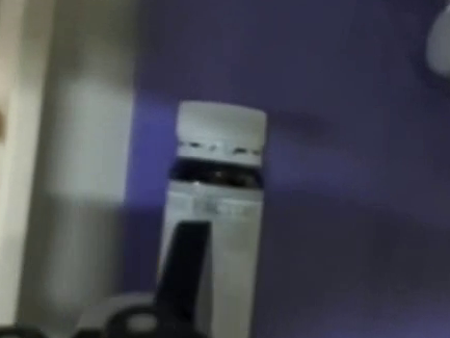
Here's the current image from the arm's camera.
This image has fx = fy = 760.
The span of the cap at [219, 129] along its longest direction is 0.9 in.
